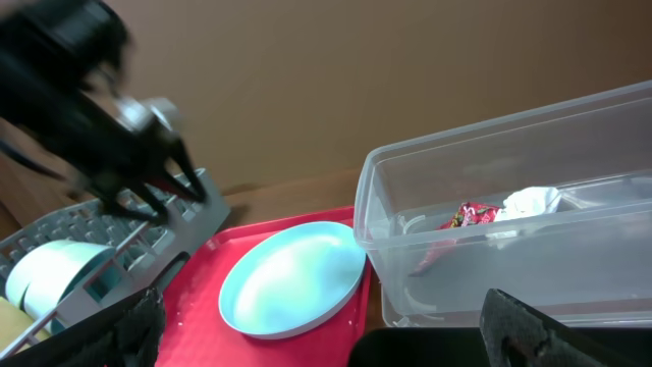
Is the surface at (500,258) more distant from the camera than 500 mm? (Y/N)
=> N
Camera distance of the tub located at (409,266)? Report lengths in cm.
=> 26.6 cm
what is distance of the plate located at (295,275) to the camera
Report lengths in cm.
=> 40.6 cm
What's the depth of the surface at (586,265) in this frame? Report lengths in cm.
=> 23.1 cm
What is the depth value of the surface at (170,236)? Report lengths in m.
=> 0.504 m
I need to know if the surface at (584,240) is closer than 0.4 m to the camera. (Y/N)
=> Y
